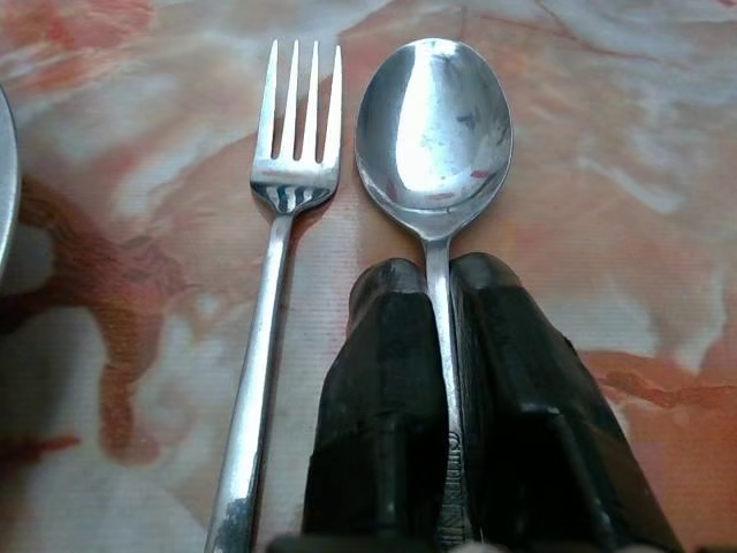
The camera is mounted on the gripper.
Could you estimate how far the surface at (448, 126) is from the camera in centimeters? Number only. 12.5
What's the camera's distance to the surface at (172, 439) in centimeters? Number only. 9.0
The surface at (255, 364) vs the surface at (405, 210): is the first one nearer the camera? Yes
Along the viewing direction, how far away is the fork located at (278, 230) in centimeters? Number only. 11.1
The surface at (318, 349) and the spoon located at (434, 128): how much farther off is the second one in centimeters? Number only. 2.4
